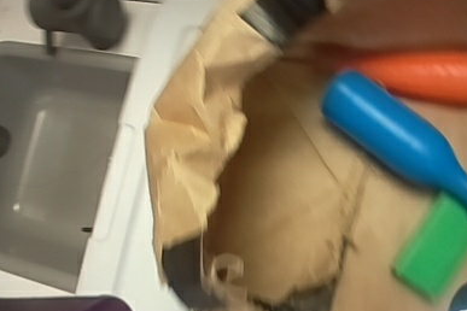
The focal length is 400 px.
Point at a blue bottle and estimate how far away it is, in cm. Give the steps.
Position in the image: (360, 107)
Endpoints: (393, 171), (429, 124)
Size in the image = √((429 − 393)² + (171 − 124)²) = 59 px
Real size ≈ 3.3 cm
Depth = focal length × real size ÷ size in the image = 400 × 3.3 ÷ 59 = 22.4 cm
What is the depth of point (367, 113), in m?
0.226
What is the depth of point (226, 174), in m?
0.262
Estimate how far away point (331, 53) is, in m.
0.262
